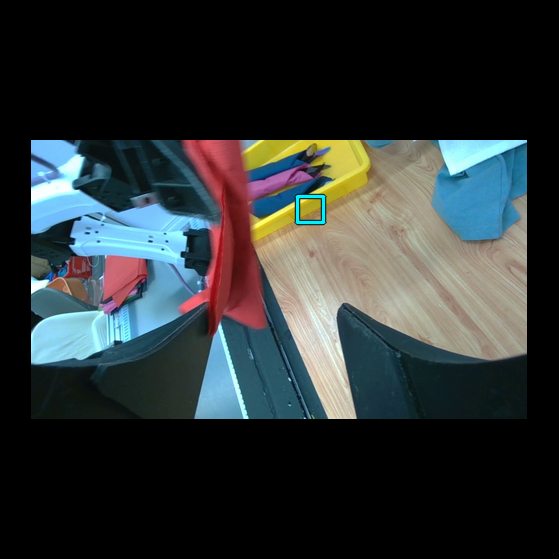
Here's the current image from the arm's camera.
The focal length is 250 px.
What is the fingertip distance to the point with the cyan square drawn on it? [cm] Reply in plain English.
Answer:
It measures 44.3 centimeters.
